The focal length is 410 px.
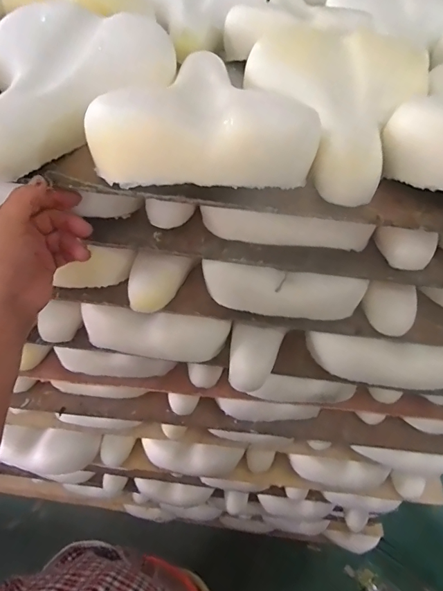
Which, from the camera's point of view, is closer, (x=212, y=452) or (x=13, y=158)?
(x=13, y=158)

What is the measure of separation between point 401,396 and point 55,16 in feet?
2.07

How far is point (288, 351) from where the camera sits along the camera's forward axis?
56.0 cm

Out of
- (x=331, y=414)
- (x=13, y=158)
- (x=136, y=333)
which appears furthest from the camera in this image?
(x=331, y=414)

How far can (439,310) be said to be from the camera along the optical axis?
47.2 centimetres

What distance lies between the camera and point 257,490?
881 mm

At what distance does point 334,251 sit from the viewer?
0.43 m

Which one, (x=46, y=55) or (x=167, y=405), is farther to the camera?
(x=167, y=405)

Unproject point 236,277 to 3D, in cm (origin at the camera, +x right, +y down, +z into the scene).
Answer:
(1.6, -2.0, 43.9)

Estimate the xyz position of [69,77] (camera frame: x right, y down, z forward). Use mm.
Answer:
(-144, -207, 389)

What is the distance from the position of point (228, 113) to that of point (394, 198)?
6.87 inches

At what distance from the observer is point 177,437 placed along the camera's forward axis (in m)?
0.71

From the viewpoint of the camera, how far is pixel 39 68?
1.257 ft

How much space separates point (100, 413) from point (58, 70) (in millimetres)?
482

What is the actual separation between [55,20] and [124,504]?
106.8cm

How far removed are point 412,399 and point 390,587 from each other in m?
0.28

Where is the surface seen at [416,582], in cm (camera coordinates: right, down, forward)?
(59.7, 87.9, 125.8)

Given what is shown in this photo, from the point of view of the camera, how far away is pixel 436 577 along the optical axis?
1256 mm

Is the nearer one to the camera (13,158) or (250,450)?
(13,158)

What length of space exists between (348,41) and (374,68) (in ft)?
0.19

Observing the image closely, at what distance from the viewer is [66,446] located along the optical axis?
704 mm

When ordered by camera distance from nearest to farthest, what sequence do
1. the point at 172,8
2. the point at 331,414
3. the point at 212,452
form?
1. the point at 172,8
2. the point at 331,414
3. the point at 212,452

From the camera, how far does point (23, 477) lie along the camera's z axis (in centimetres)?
103.7
